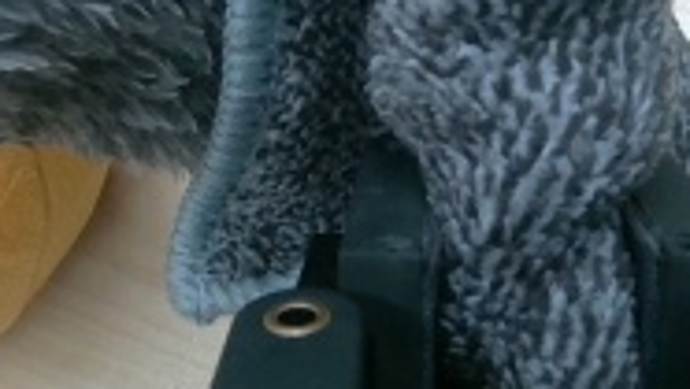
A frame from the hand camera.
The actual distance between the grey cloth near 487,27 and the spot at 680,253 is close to 3 centimeters.
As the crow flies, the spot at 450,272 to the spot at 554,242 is 1 centimeter.
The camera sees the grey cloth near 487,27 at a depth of 7 centimeters.
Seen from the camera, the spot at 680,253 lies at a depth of 7 centimeters.
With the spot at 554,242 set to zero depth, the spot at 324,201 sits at 2 centimeters.
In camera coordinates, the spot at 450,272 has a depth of 8 centimeters.
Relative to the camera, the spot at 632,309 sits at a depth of 8 centimeters.
